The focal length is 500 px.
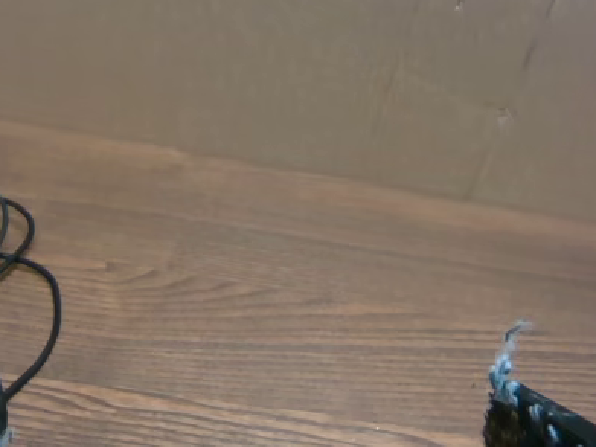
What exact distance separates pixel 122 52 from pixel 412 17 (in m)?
0.33

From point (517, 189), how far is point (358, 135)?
0.22 m

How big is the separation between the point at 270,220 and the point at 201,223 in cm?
7.3

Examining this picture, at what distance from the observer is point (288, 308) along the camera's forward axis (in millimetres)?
390

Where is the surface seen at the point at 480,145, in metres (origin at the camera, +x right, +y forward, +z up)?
(0.224, 0.633, 0.096)

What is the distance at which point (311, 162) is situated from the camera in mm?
630

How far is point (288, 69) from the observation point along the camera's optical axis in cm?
57.4

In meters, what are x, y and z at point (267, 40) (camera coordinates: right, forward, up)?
(-0.035, 0.558, 0.207)

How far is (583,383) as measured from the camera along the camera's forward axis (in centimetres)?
39.5

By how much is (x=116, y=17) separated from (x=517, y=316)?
20.07 inches

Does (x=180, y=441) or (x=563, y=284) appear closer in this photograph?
(x=180, y=441)

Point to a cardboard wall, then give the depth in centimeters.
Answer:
[267, 55], 56.5 centimeters

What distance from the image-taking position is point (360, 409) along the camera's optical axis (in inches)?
12.54

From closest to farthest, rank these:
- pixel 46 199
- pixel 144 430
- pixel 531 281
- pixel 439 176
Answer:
1. pixel 144 430
2. pixel 46 199
3. pixel 531 281
4. pixel 439 176

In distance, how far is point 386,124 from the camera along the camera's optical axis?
613mm

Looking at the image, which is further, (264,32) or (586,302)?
(264,32)

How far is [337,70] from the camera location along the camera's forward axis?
0.58 metres

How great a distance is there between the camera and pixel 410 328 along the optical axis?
40.4cm
